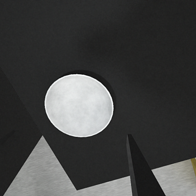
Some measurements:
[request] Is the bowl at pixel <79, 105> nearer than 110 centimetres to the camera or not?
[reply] Yes
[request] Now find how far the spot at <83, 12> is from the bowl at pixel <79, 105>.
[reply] 0.218 metres
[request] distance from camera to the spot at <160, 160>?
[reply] 0.524 metres
